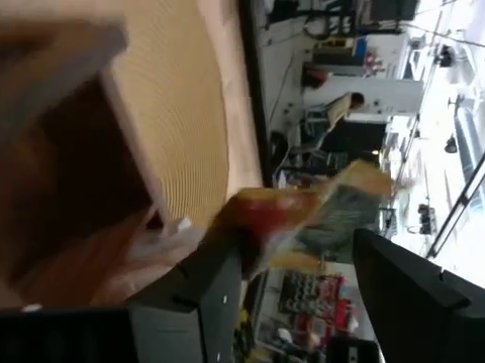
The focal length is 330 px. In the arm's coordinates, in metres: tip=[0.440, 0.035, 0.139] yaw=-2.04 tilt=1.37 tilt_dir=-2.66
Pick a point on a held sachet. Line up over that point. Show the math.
Held sachet: at (299, 218)
Going straight down, the gripper lands at: (302, 241)
Gap right in the image ≈ 0.001 m
Gap up in the image ≈ 0.013 m
Image right, in the arm's axes = (cos(yaw), sin(yaw)) = (cos(-2.04), sin(-2.04)) = (-0.452, -0.892)
Image up, in the arm's axes = (-sin(yaw), cos(yaw)) = (0.892, -0.452)
Move = gap right × image right + gap up × image up = 0.001 × (-0.452, -0.892) + 0.013 × (0.892, -0.452) = (0.011, -0.007) m
Goal = tip + move = (0.440, 0.035) + (0.011, -0.007) = (0.451, 0.028) m
Length of the move = √(0.011² + (-0.007)²) = 0.013 m
Lined up before the move (within 0.02 m)? 0.013 < 0.02, so yes
